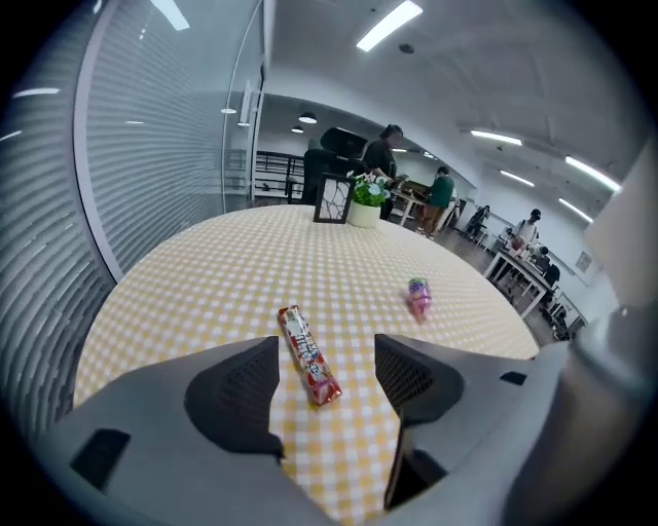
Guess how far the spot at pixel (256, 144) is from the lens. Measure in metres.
Depth: 2.25 meters.
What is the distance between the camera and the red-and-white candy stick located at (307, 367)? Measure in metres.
It's roughly 0.14 meters from the lens.
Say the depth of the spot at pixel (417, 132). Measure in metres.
Depth: 2.77 meters.
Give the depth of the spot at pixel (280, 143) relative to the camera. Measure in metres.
3.12 meters.
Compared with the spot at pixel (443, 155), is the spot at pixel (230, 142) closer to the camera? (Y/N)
Y
